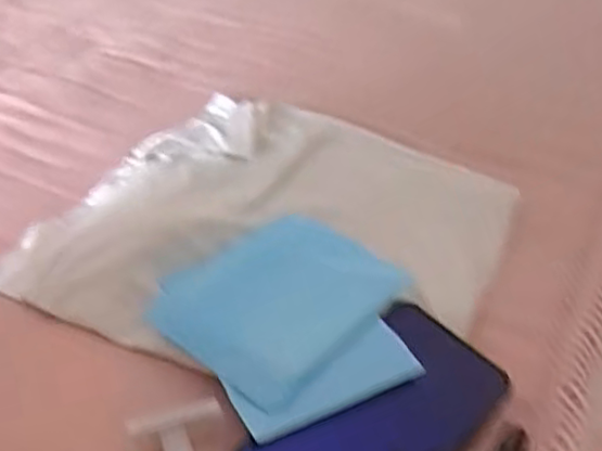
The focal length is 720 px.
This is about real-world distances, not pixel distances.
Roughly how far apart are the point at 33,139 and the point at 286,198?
0.23 metres

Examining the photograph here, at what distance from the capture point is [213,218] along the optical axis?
45.7cm

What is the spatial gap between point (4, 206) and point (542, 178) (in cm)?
40.0

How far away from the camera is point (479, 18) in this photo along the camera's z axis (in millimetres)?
788

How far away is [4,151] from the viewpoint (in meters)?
0.56

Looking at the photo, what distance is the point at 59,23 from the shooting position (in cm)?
74.8

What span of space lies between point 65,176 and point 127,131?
0.08m

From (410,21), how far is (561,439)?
1.771ft

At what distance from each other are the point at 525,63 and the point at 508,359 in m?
0.36

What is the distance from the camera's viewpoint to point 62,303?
0.41 metres

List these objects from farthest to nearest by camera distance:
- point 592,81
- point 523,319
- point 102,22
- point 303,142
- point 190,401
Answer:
point 102,22
point 592,81
point 303,142
point 523,319
point 190,401

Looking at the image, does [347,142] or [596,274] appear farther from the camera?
[347,142]

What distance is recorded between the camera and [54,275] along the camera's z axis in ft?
1.38

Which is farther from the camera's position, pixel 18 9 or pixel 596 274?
pixel 18 9

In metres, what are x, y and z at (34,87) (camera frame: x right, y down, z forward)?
(-0.239, -0.124, 0.639)

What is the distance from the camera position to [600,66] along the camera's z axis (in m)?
0.70

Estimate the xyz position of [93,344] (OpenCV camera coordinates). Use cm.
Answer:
(-11.6, 6.6, 40.0)

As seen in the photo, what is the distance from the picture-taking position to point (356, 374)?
37.2 cm

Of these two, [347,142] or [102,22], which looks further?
[102,22]

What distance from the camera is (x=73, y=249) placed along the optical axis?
43.2cm

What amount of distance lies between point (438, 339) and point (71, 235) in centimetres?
23.0

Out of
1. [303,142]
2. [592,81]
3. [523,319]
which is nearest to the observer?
[523,319]

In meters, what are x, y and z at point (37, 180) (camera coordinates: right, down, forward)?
(-0.195, -0.033, 0.527)
